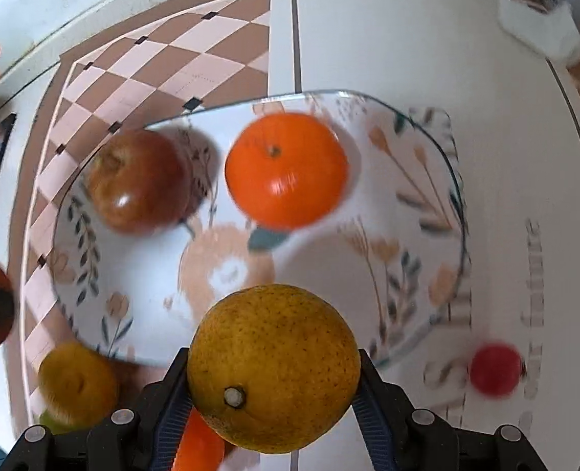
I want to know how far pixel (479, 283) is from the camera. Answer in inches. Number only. 6.3
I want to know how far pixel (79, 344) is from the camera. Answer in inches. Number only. 6.7
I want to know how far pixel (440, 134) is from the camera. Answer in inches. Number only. 7.2
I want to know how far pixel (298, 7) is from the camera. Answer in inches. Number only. 9.1
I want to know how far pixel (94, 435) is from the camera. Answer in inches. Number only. 2.1
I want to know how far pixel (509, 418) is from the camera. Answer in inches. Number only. 5.4
